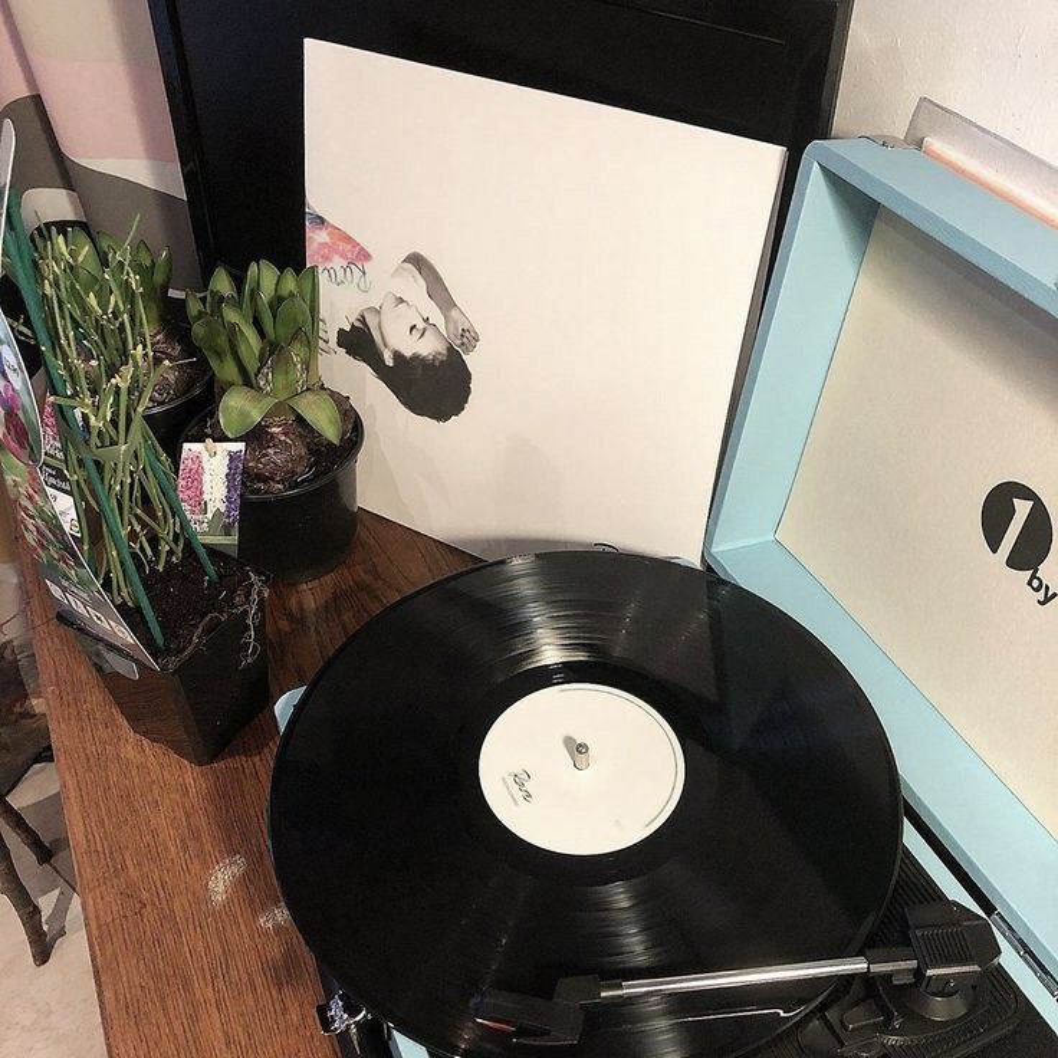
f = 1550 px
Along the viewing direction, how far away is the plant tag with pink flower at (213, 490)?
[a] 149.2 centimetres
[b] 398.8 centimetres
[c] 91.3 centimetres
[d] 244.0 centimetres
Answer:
[c] 91.3 centimetres
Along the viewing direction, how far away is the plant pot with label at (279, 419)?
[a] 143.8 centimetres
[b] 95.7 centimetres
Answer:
[b] 95.7 centimetres
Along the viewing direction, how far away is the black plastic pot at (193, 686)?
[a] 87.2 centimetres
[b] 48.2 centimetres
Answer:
[a] 87.2 centimetres
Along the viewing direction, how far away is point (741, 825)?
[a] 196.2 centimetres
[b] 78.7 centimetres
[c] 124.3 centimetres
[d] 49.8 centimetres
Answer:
[b] 78.7 centimetres
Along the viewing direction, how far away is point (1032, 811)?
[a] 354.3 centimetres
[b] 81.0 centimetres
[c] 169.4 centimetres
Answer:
[b] 81.0 centimetres
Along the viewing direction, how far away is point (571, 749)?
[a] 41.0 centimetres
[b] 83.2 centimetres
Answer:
[b] 83.2 centimetres
